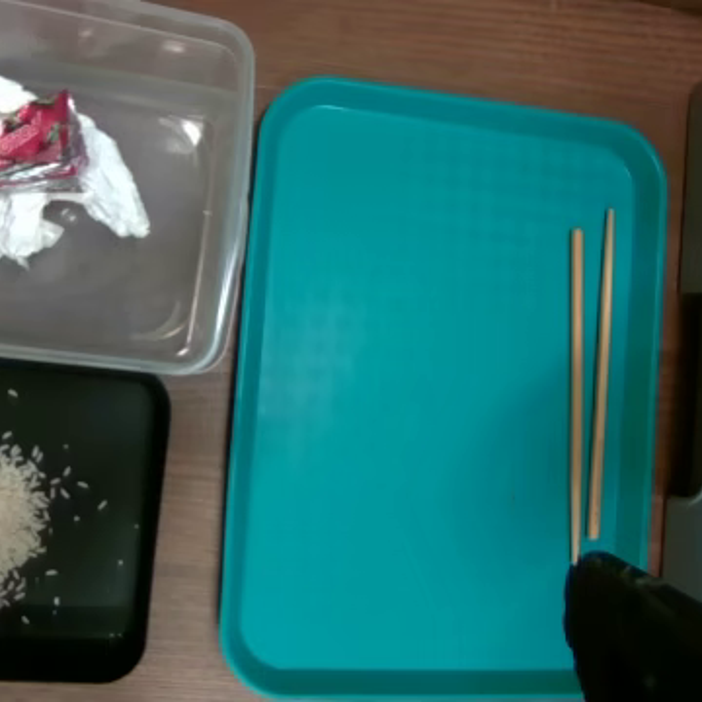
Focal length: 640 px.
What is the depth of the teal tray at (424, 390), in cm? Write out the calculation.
Real size ≈ 30.5 cm
Opposite edges: (236, 383), (656, 410)
Size in the image = sqrt((656 - 236)^2 + (410 - 383)^2) = 421 px
Distance = focal length * real size / size in the image = 640 * 30.5 / 421 = 46.4 cm
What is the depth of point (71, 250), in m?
0.406
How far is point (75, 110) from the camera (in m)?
0.375
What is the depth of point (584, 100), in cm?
47.3
